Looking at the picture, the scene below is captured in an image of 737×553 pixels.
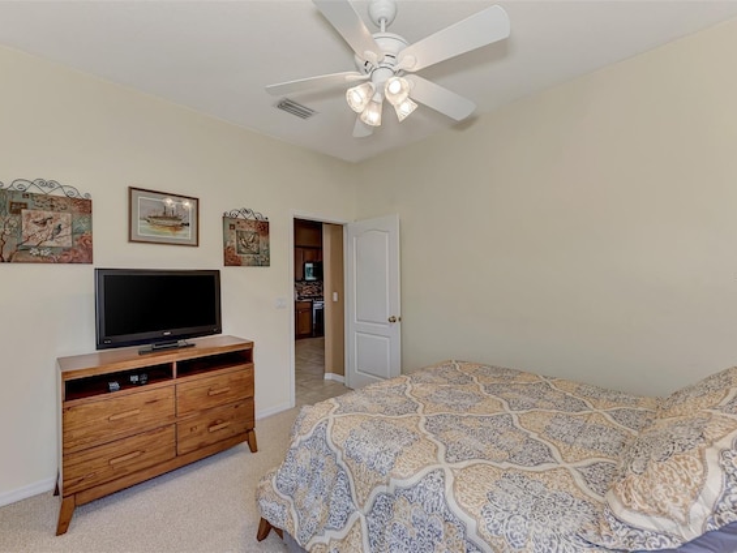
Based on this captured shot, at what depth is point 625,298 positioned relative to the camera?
2.39 meters

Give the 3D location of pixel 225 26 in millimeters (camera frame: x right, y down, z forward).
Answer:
(-800, -1391, 1956)

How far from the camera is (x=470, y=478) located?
1.17 m

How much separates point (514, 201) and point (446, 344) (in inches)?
56.5

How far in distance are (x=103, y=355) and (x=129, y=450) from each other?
2.11 feet

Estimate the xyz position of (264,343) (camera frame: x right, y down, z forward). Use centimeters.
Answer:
(-102, 65, 343)

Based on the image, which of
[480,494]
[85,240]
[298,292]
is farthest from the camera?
[298,292]

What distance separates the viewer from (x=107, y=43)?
2.11 metres

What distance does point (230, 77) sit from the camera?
8.10 ft

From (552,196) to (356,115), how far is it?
172cm

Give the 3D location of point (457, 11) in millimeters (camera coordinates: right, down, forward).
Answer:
(466, -1399, 1868)

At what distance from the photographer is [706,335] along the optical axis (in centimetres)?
212

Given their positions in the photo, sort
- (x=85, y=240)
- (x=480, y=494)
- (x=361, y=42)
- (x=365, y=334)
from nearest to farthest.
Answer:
(x=480, y=494) → (x=361, y=42) → (x=85, y=240) → (x=365, y=334)

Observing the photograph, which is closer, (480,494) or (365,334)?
(480,494)

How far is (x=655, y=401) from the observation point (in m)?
1.84

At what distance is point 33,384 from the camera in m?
2.22

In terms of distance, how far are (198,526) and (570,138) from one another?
346cm

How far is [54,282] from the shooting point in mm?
2300

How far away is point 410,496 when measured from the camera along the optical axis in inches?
47.0

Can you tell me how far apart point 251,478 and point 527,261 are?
8.51 feet

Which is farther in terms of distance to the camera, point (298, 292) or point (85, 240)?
point (298, 292)

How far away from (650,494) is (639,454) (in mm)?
196

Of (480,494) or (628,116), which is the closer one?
(480,494)
